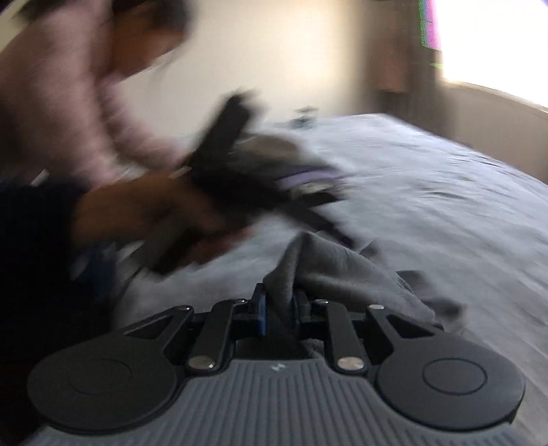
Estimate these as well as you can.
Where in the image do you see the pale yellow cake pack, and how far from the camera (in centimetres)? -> This photo doesn't show any pale yellow cake pack.
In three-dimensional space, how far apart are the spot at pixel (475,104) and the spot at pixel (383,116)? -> about 107.7 centimetres
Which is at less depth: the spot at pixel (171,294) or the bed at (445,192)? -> the spot at pixel (171,294)
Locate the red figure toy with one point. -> I can't tell, because I don't see any red figure toy.
